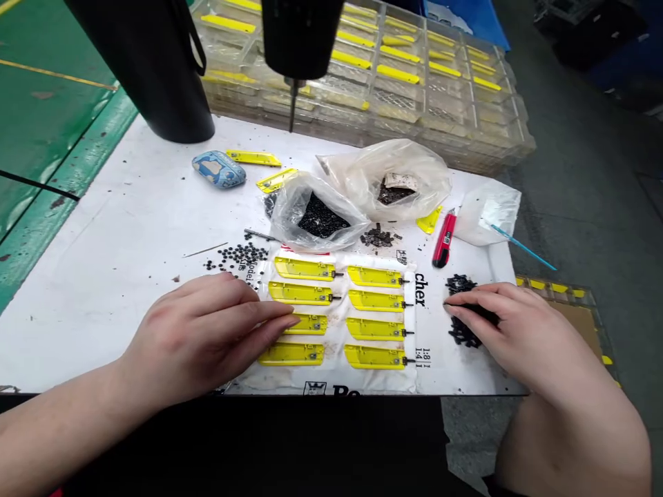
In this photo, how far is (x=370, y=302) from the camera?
10.97 inches

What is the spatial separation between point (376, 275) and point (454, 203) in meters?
0.236

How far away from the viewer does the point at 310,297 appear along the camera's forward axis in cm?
25.9

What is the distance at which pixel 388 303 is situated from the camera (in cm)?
28.4

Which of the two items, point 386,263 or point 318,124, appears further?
point 318,124

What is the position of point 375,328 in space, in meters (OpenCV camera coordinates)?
(0.053, 0.130, 0.267)

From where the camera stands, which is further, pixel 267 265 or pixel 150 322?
pixel 267 265

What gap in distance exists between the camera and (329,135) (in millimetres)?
381

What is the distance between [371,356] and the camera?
0.829 ft

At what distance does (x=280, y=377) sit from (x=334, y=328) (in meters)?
0.084

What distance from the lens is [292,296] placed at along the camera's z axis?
25.4cm

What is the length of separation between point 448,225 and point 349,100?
0.924 feet

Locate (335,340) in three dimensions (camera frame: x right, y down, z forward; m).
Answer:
(0.004, 0.140, 0.248)

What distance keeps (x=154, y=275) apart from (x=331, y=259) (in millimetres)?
202

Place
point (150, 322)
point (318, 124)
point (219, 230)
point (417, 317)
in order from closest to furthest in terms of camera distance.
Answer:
point (150, 322), point (219, 230), point (417, 317), point (318, 124)

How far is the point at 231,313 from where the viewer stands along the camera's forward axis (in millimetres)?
152

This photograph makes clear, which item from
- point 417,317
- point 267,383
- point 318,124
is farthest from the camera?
point 318,124

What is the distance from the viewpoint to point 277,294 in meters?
0.250

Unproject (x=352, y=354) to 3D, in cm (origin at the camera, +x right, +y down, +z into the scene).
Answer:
(2.4, 16.2, 24.9)

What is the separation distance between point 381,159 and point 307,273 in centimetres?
23.3

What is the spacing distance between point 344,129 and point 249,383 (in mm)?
484

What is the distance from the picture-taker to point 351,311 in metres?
0.267

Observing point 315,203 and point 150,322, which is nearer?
point 150,322
